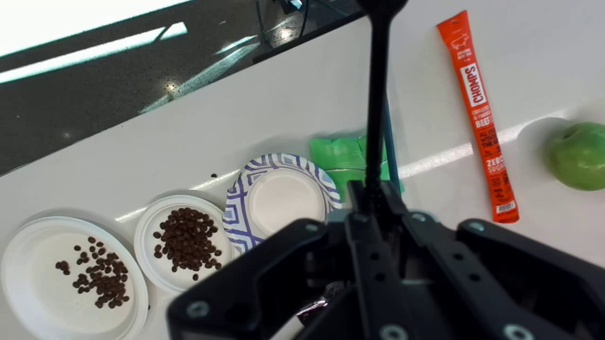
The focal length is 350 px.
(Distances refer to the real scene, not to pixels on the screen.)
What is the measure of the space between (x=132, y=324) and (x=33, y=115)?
1.316 meters

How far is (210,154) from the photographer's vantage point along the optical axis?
446 millimetres

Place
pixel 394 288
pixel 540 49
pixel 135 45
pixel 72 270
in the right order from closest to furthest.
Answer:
pixel 394 288, pixel 540 49, pixel 72 270, pixel 135 45

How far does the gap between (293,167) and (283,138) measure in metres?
0.041

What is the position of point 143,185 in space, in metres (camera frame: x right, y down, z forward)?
(-0.216, 0.019, 0.464)

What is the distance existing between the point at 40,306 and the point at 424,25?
2.135 ft

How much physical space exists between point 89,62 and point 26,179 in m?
1.053

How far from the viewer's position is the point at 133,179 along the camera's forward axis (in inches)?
18.25

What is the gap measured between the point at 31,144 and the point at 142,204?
52.31 inches

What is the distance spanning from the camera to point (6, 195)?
486 mm

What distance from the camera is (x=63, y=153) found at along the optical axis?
1.525 ft

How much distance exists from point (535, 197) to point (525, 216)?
0.084 ft

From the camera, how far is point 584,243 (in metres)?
0.426

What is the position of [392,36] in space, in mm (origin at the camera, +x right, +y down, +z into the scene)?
(100, -155, 397)

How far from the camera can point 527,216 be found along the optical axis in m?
0.426

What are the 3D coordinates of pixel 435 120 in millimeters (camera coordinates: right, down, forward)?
(154, -60, 410)

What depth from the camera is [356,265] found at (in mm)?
94

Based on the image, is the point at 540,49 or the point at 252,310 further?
the point at 540,49

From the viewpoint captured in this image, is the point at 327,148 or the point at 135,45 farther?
the point at 135,45

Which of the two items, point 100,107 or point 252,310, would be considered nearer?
point 252,310

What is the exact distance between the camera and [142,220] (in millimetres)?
461

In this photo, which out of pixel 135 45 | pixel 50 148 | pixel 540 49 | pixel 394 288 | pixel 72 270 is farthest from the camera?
pixel 50 148

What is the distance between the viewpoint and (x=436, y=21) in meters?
0.388
